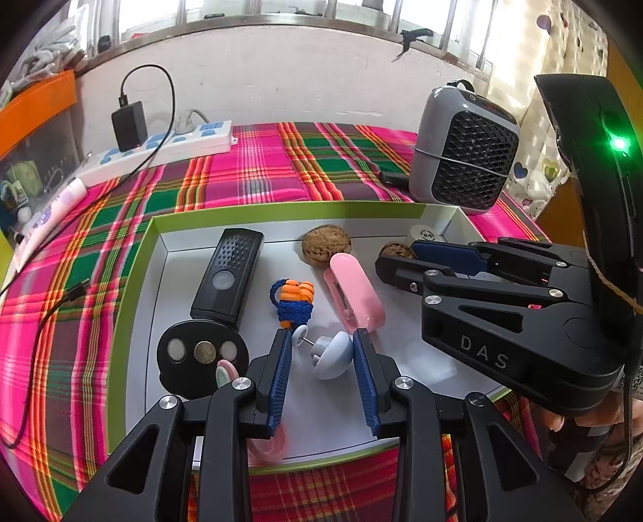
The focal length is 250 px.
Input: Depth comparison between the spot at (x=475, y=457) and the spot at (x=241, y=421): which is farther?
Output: the spot at (x=241, y=421)
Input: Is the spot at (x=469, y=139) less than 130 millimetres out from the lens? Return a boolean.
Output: false
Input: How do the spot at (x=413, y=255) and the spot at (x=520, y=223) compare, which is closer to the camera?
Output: the spot at (x=413, y=255)
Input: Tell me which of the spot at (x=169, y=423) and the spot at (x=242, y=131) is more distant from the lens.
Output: the spot at (x=242, y=131)
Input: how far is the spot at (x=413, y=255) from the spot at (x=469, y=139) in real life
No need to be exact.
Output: 131 millimetres
